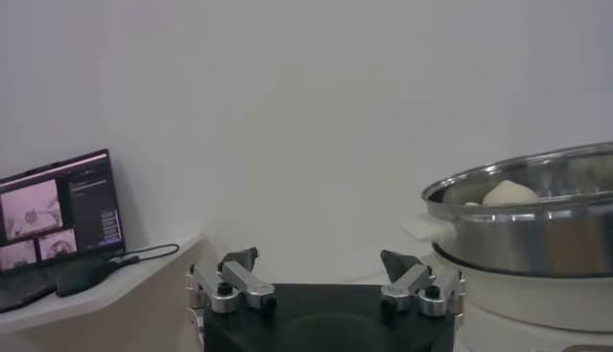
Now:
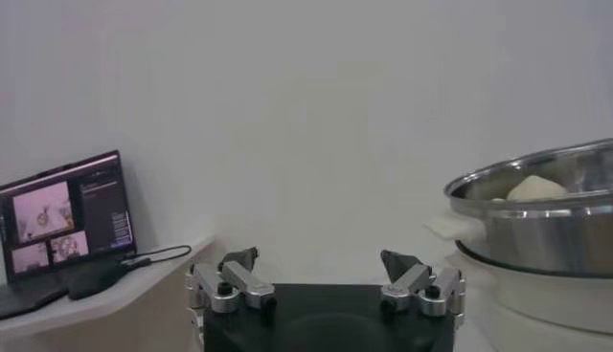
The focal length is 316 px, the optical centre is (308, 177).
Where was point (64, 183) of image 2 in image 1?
[53, 181]
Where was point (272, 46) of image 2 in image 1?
[262, 49]
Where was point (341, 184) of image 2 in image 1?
[328, 185]
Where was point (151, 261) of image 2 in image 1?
[140, 259]
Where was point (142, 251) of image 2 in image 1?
[130, 249]
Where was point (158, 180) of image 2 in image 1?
[148, 179]
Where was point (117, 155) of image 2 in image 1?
[106, 154]
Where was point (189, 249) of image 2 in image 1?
[177, 247]
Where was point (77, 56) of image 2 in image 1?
[67, 55]
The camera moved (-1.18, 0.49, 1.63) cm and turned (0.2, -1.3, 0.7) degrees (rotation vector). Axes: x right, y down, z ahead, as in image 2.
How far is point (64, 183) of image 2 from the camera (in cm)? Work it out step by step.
In image 1: (53, 181)
Lens distortion: small
Corrected for the turn = (53, 181) rotated by (-0.2, 1.3, -0.7) degrees = (65, 185)
Disparity in y = 185 − 183 = 2 px, too small to triangulate
Depth ≈ 74.1 cm
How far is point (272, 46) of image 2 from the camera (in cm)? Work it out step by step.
In image 1: (262, 49)
Lens distortion: small
Corrected for the turn = (262, 49) rotated by (-0.2, 1.3, -0.7) degrees = (268, 51)
Disparity in y = 51 − 46 = 5 px, too small to triangulate
Depth ≈ 70.1 cm
